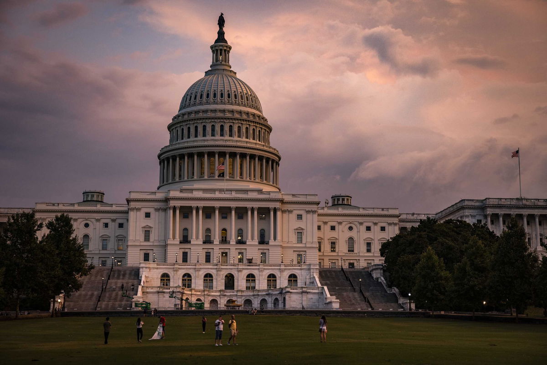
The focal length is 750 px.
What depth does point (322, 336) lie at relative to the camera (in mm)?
49031

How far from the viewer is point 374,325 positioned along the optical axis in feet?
227

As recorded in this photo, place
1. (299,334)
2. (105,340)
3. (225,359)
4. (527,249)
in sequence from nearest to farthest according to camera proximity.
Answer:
(225,359), (105,340), (299,334), (527,249)

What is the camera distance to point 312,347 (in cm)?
4488

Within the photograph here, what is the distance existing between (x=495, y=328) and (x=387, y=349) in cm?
2211

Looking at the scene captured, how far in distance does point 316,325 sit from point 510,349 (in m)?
26.3

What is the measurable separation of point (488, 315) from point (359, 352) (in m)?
37.9

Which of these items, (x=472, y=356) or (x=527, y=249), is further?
(x=527, y=249)

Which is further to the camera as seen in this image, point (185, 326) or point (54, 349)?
point (185, 326)

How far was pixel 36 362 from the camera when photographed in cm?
3766

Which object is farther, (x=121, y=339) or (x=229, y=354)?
(x=121, y=339)

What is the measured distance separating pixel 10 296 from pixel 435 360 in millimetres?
54302

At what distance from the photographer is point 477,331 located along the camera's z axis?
5906 centimetres

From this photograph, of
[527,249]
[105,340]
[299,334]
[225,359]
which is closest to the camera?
[225,359]

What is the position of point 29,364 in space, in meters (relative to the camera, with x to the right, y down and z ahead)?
(-11.90, 8.88, 36.62)

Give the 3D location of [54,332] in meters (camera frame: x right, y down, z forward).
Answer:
(-16.71, 11.45, 57.44)

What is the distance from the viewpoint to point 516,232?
243 feet

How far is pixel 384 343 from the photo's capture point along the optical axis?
48.1 meters

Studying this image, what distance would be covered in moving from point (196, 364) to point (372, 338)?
1887 cm

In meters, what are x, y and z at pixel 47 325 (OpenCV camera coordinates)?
(-19.28, 12.24, 64.12)

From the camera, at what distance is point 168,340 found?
5022cm

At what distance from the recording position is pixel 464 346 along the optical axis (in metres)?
45.3

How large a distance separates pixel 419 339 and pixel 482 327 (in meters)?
14.2
